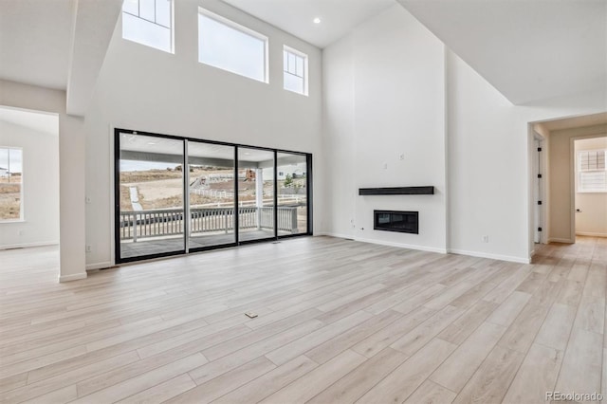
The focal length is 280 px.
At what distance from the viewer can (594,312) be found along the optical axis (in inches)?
106

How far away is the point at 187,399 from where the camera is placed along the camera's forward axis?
1566 mm

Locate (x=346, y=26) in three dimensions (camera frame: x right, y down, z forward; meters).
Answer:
(1.06, -4.33, 6.86)

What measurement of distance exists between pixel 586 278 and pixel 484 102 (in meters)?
3.13

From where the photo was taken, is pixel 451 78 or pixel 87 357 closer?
pixel 87 357

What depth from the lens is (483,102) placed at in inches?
197

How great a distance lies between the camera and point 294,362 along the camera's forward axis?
6.27 feet

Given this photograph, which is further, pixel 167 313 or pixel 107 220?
pixel 107 220

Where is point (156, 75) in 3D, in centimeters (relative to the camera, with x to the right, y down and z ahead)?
(-265, -229, 502)

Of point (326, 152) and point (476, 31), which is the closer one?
point (476, 31)

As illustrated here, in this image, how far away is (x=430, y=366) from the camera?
1.86 metres

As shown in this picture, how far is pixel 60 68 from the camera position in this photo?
10.4 ft

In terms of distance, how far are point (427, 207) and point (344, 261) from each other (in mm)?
2206

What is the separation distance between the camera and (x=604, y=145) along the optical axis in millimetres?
7230

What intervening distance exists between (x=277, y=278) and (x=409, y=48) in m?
5.41

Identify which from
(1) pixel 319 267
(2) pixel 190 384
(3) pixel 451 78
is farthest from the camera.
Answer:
(3) pixel 451 78

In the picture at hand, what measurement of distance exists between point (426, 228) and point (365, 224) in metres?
1.47

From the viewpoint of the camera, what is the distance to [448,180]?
544cm

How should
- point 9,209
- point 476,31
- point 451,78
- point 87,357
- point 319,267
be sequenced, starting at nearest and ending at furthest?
point 87,357 → point 476,31 → point 319,267 → point 451,78 → point 9,209

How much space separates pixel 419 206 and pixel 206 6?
6.00m

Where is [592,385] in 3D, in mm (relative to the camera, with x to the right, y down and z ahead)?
(1739, 1105, 1676)

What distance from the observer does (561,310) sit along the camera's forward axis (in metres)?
2.74

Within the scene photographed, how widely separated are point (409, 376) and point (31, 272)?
5512 mm
